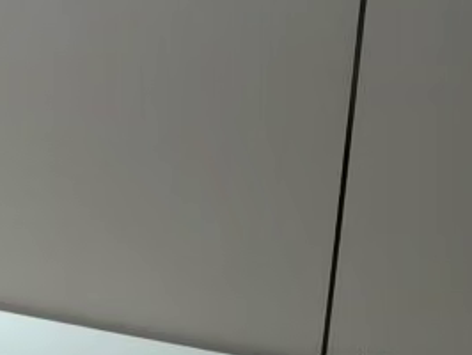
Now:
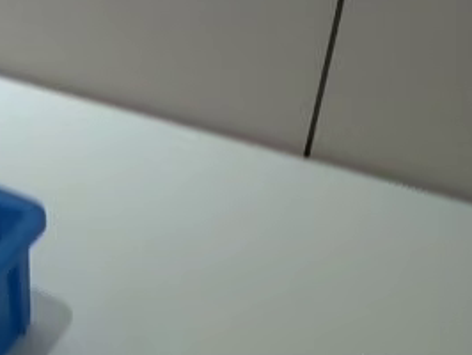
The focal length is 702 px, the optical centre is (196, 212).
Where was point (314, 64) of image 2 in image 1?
[322, 286]
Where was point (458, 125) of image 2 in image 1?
[460, 329]
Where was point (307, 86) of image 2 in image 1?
[317, 305]
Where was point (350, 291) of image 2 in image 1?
out of view
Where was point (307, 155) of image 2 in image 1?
out of view
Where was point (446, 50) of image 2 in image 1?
[438, 266]
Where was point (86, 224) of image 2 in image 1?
out of view
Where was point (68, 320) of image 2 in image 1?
out of view
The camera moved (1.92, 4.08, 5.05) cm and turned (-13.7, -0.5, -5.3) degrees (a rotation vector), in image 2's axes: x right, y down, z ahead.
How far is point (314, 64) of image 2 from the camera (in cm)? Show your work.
Match in image 1: (322, 286)
Lens distortion: small
With the camera's turn undone = (322, 286) rotated by (13.7, 0.5, 5.3) degrees = (329, 129)
Parallax in y = 129 − 64 = 65 px
Pixels from centre = 129 − 212 = -83 px
Depth = (focal length × move down − pixels from centre × move ahead) / parallax = (702 × 4.08 − (-83) × 5.05) / 65 = (2864.16 − (-419.15)) / 65 = 3283.31 / 65 = 50.5 cm
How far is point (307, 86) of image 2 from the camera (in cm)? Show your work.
Match in image 1: (317, 305)
Lens distortion: small
With the camera's turn undone = (317, 305) rotated by (13.7, 0.5, 5.3) degrees = (321, 148)
Parallax in y = 148 − 86 = 62 px
Pixels from centre = 148 − 212 = -64 px
Depth = (focal length × move down − pixels from centre × move ahead) / parallax = (702 × 4.08 − (-64) × 5.05) / 62 = (2864.16 − (-323.2)) / 62 = 3187.36 / 62 = 51.4 cm
